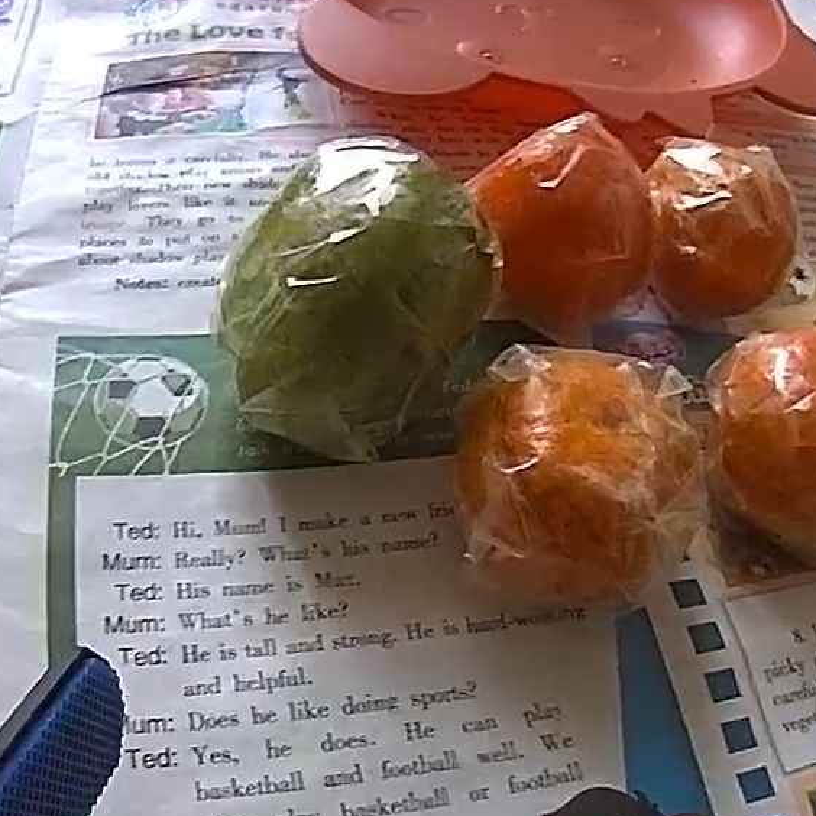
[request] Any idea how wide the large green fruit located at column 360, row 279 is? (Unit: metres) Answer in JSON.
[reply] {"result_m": 0.041}
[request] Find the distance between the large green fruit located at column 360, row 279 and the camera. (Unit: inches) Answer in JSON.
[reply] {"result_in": 5.4}
